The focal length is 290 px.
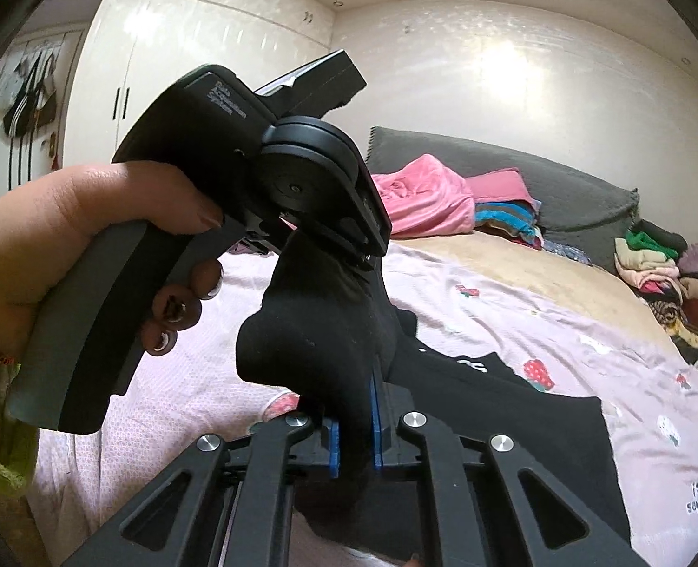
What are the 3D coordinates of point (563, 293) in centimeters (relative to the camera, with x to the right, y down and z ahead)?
(67.6, 2.4, 71.3)

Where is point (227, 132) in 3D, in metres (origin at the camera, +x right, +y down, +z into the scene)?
(-0.034, -0.043, 0.067)

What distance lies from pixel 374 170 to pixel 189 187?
230.5 cm

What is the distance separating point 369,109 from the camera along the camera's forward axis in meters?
2.301

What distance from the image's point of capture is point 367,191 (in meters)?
0.107

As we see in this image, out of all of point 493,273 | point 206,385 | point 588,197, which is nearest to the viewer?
point 206,385

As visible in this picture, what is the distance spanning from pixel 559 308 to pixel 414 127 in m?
2.127

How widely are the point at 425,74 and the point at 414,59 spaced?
216 millimetres

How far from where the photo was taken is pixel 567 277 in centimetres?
90.3

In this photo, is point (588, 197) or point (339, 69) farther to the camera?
point (588, 197)

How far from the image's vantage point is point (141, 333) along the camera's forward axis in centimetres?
7.5

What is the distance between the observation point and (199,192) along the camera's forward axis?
0.270ft

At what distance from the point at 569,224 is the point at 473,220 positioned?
828mm

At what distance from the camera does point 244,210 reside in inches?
3.79

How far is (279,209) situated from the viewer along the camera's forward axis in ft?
0.337

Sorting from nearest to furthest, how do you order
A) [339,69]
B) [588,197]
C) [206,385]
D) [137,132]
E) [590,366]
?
[137,132] < [339,69] < [206,385] < [590,366] < [588,197]

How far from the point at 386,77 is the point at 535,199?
5.645 ft

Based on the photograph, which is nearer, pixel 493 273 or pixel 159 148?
pixel 159 148

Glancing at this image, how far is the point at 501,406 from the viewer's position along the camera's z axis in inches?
9.20

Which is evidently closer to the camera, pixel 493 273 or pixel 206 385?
pixel 206 385

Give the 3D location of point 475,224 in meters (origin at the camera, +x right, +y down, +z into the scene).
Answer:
(0.711, -0.336, 1.473)

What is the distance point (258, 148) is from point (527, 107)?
244.0cm

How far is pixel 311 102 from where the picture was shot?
100 mm
